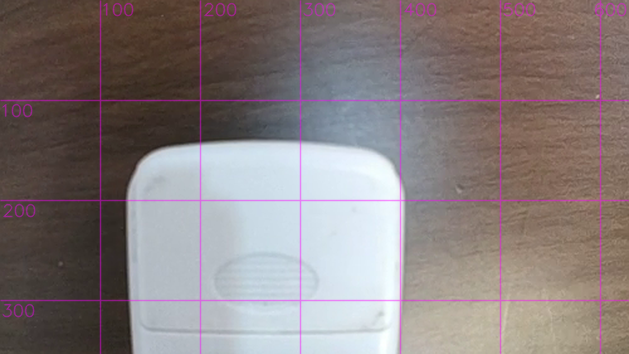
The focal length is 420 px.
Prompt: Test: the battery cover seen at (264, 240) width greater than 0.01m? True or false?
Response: True.

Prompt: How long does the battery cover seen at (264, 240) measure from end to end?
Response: Approx. 0.051m.

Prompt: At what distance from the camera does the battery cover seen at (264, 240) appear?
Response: Approx. 0.075m.

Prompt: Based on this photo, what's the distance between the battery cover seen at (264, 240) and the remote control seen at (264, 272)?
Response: Approx. 0.006m.

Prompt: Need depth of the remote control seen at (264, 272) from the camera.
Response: Approx. 0.075m.

